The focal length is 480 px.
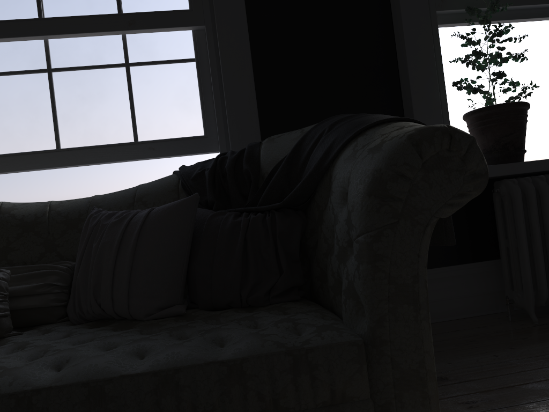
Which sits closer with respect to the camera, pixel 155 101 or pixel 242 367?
pixel 242 367

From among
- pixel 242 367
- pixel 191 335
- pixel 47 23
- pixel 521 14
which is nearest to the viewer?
pixel 242 367

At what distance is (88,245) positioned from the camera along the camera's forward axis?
6.00ft

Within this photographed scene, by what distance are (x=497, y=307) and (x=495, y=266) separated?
0.85 ft

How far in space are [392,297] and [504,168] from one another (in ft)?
6.28

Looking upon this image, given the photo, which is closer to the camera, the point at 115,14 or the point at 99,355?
the point at 99,355

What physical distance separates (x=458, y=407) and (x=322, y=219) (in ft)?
2.74

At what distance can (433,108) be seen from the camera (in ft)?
9.39

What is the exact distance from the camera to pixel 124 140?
273 cm

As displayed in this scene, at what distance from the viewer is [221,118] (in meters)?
2.72

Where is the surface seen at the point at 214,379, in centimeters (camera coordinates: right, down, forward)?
(-15, 40, 115)

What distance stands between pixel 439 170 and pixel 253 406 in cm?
75

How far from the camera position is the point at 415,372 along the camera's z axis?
1204 millimetres

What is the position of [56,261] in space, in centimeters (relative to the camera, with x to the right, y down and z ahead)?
(-92, 19, 200)

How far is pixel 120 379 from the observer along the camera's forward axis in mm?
1140

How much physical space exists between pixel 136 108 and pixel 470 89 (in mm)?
1961

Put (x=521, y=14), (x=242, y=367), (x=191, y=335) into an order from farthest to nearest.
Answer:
(x=521, y=14), (x=191, y=335), (x=242, y=367)

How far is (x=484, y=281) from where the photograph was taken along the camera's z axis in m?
3.00

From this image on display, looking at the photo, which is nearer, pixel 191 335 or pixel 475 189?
pixel 475 189

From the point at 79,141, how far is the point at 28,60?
53 cm

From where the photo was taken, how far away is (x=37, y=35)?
2604 mm

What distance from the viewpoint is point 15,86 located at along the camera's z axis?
8.72 ft

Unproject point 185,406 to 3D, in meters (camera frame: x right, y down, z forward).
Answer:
(-0.21, 0.46, 1.14)
